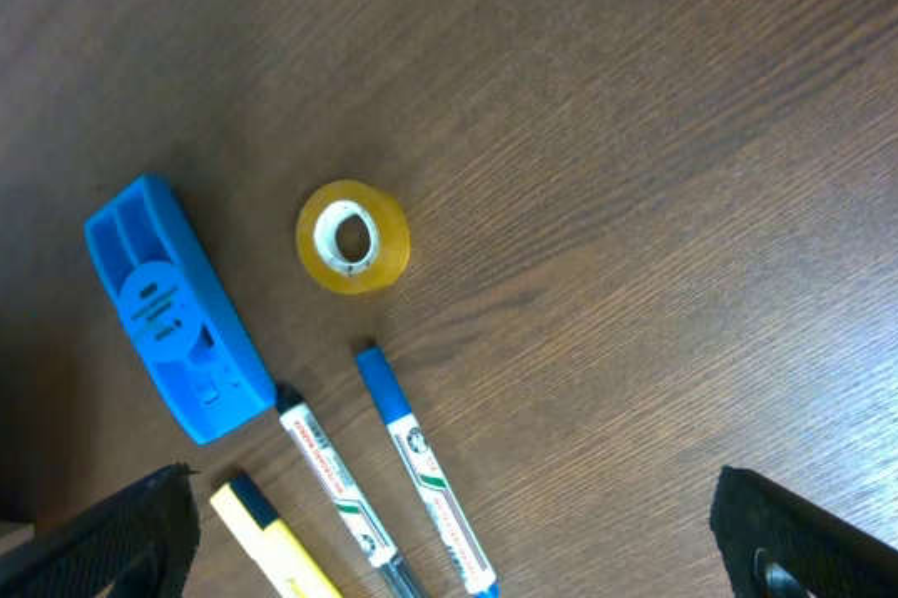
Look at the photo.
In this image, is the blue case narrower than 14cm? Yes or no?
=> Yes.
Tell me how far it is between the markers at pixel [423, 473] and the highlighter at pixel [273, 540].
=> About 9.9cm, straight-line.
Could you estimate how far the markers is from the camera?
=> Approximately 26.8cm.
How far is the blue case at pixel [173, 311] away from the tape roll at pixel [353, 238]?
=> Estimated: 10.4cm.
